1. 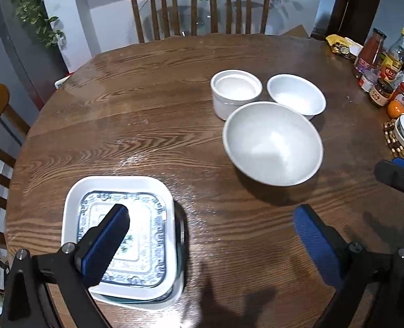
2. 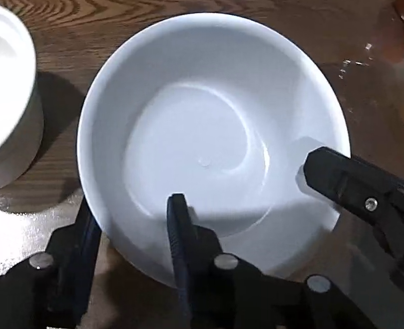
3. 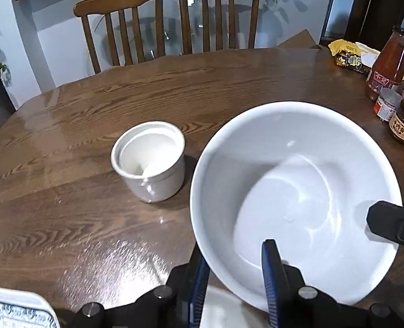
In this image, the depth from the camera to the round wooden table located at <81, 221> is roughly 11 in.
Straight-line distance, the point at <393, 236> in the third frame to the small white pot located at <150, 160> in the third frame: 11 in.
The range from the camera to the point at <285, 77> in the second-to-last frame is 6 in.
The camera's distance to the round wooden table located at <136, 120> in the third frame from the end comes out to 14 in.
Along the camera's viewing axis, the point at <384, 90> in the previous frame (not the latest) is 10 in out.
